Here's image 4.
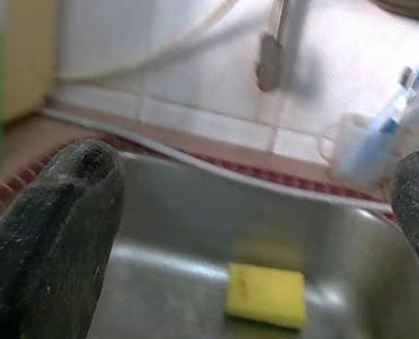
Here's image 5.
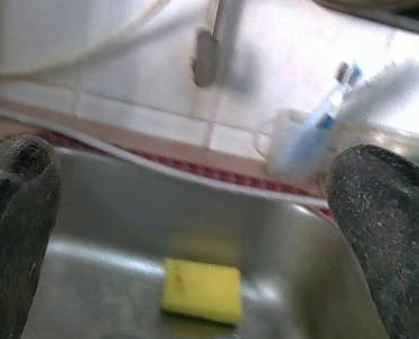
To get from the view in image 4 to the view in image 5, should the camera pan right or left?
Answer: right
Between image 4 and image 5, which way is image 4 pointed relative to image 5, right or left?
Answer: left
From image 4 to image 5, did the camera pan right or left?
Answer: right
